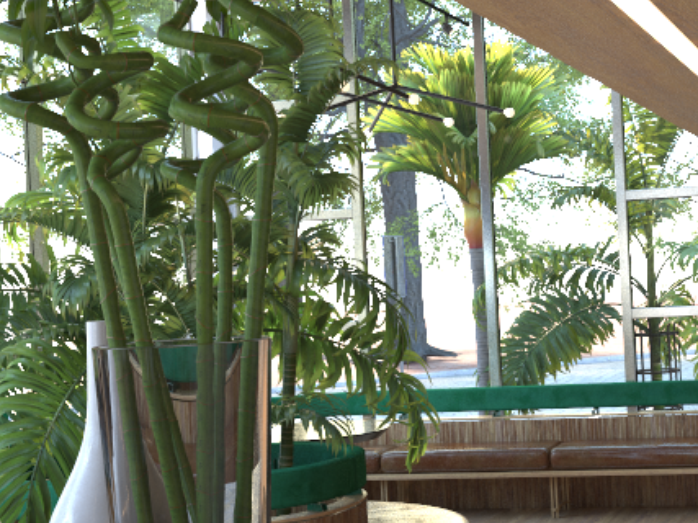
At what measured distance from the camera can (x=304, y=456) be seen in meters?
7.26

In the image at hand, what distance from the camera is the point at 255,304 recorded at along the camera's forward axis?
1.73m

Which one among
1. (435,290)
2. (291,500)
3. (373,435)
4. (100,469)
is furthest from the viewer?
(435,290)

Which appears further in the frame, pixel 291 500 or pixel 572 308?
pixel 572 308

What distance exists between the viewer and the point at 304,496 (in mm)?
6316

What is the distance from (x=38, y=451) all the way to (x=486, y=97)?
4.64 m

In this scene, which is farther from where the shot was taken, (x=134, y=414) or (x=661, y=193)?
(x=661, y=193)

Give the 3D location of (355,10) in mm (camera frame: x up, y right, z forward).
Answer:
(1812, 51, 10596)

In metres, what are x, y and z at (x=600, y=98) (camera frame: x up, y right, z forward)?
(1.13, 1.73, 9.93)

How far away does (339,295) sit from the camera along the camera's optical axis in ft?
22.0

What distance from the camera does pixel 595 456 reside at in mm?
9287

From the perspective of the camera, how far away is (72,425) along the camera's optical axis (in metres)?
6.39

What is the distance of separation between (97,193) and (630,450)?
797 cm

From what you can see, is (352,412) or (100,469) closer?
(100,469)

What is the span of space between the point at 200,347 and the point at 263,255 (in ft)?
0.49

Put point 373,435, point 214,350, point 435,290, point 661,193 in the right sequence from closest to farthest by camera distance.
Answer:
1. point 214,350
2. point 373,435
3. point 661,193
4. point 435,290

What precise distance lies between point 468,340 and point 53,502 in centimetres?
443

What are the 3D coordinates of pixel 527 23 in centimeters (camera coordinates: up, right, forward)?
(38, 28, 231)

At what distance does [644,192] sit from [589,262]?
0.63m

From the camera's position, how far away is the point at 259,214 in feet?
5.65

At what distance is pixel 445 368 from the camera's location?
10.4 metres

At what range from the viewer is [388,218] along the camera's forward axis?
1051 cm

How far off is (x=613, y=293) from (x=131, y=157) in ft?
27.1
